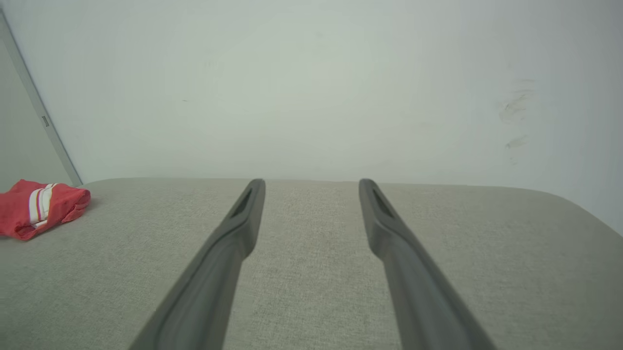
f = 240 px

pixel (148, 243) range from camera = 33 centimetres.
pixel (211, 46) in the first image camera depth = 61 centimetres.
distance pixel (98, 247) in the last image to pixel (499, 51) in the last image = 81 centimetres.
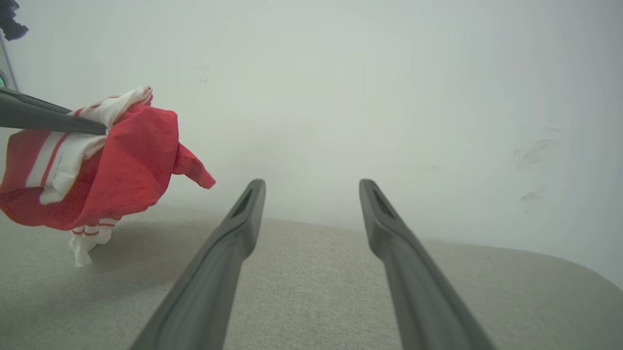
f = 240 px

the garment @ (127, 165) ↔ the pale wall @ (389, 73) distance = 46 centimetres.
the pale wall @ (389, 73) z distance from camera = 48 centimetres.
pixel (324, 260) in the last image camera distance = 32 centimetres.
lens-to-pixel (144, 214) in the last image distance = 45 centimetres.
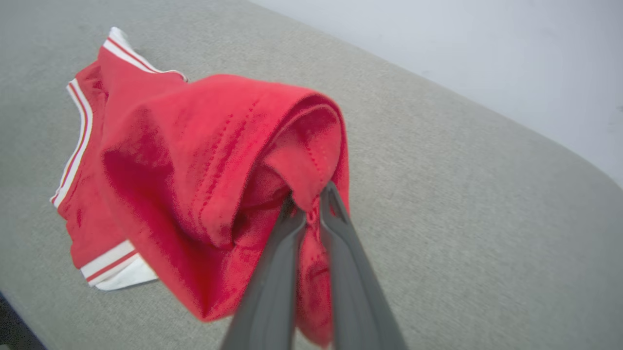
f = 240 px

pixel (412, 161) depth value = 26 centimetres.
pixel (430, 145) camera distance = 28 centimetres.
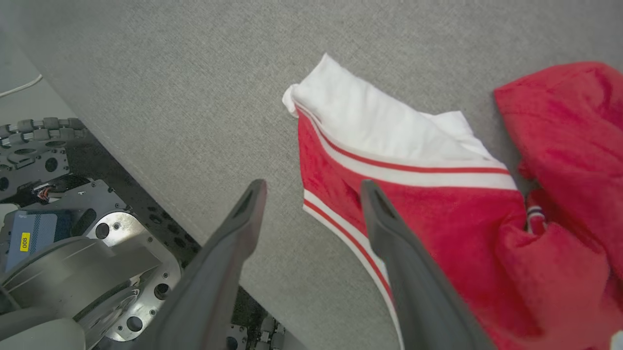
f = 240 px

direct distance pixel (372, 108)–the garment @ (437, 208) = 8 centimetres.
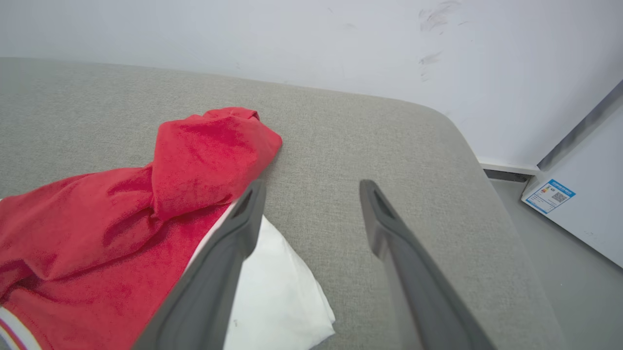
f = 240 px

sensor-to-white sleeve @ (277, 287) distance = 19 centimetres.
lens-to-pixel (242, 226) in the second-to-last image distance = 8 centimetres.
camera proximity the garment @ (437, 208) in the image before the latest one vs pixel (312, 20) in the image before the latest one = The garment @ (437, 208) in the image before the latest one.
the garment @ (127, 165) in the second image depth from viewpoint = 24 centimetres.
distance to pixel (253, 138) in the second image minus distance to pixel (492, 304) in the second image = 33 centimetres.
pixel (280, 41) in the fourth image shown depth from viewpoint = 18 centimetres.
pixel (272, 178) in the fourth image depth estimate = 18 centimetres.
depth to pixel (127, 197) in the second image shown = 24 centimetres.
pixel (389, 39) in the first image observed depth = 52 centimetres.
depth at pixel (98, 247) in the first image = 33 centimetres.
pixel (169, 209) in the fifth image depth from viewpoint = 19 centimetres.
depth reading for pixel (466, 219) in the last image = 27 centimetres.
